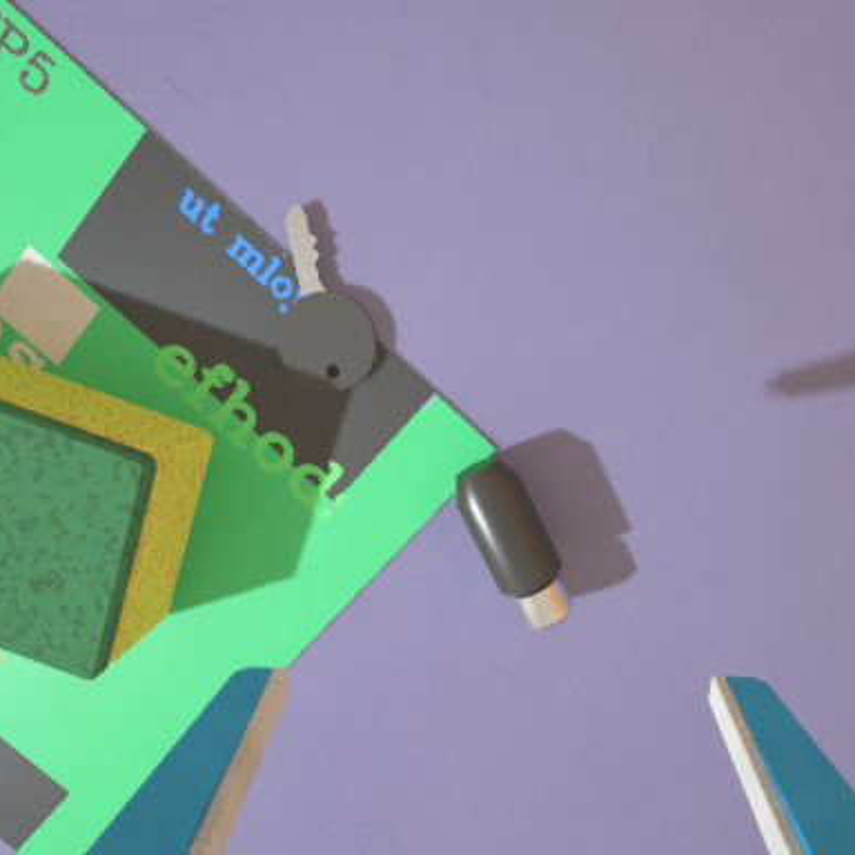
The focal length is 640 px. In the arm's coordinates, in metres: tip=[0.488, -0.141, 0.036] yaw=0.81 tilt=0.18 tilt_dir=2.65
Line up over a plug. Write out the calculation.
Plug: at (513, 542)
Going straight down, the gripper lands at: (509, 545)
Gap right in the picture: about 0.001 m
Gap up in the picture: about 0.001 m
Picture right, in the arm's axes = (cos(yaw), sin(yaw)) = (cos(0.81), sin(0.81)) = (0.689, 0.724)
Picture up, in the arm's axes = (-sin(yaw), cos(yaw)) = (-0.724, 0.689)
Move = gap right * picture right + gap up * picture up = 0.001 * (0.689, 0.724) + 0.001 * (-0.724, 0.689) = (0.000, 0.001) m
New position = tip + move = (0.488, -0.141) + (0.000, 0.001) = (0.488, -0.140) m
Length of the move = sqrt(0.000^2 + 0.001^2) = 0.001 m
Lined up to begin with (within 0.02 m)? 0.001 < 0.02, so yes
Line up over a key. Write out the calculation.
Key: at (321, 321)
Going straight down, the gripper lands at: (509, 545)
Gap right in the picture: about -0.052 m
Gap up in the picture: about 0.056 m
Picture right, in the arm's axes = (cos(yaw), sin(yaw)) = (cos(0.81), sin(0.81)) = (0.689, 0.724)
Picture up, in the arm's axes = (-sin(yaw), cos(yaw)) = (-0.724, 0.689)
Move = gap right * picture right + gap up * picture up = -0.052 * (0.689, 0.724) + 0.056 * (-0.724, 0.689) = (-0.076, 0.001) m
New position = tip + move = (0.488, -0.141) + (-0.076, 0.001) = (0.412, -0.140) m
Length of the move = sqrt((-0.076)^2 + 0.001^2) = 0.076 m
Lined up to begin with (within 0.02 m)? 0.076 >= 0.02, so no
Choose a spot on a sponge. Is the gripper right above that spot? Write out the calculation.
Sponge: at (41, 506)
Going straight down, the gripper lands at: (509, 545)
Gap right in the picture: about -0.114 m
Gap up in the picture: about 0.013 m
Picture right, in the arm's axes = (cos(yaw), sin(yaw)) = (cos(0.81), sin(0.81)) = (0.689, 0.724)
Picture up, in the arm's axes = (-sin(yaw), cos(yaw)) = (-0.724, 0.689)
Move = gap right * picture right + gap up * picture up = -0.114 * (0.689, 0.724) + 0.013 * (-0.724, 0.689) = (-0.088, -0.074) m
New position = tip + move = (0.488, -0.141) + (-0.088, -0.074) = (0.400, -0.215) m
Length of the move = sqrt((-0.088)^2 + (-0.074)^2) = 0.115 m
Lined up (within 0.02 m)? 0.115 >= 0.02, so no
